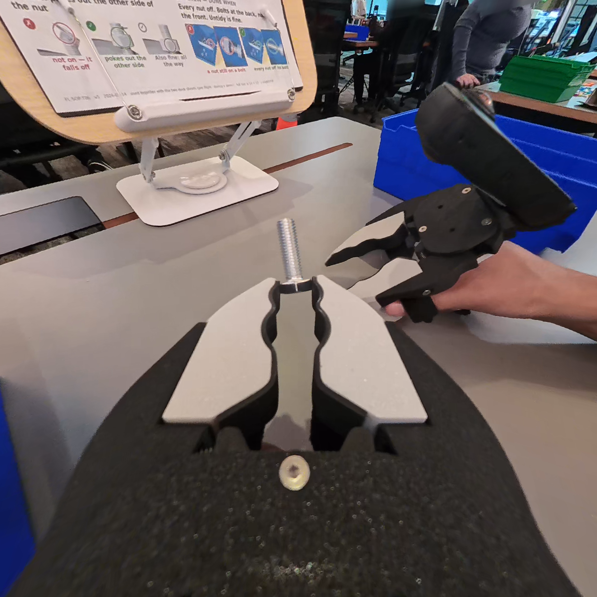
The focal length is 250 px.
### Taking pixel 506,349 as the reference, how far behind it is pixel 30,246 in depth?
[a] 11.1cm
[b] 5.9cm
b

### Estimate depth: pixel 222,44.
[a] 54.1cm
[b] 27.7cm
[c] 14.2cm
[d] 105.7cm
b

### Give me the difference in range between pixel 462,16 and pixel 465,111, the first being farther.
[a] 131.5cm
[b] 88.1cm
a

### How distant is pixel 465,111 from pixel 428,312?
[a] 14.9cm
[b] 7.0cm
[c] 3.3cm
a

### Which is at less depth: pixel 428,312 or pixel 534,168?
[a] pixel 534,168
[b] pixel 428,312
a

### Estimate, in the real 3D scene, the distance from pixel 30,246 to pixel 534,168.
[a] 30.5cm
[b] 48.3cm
b

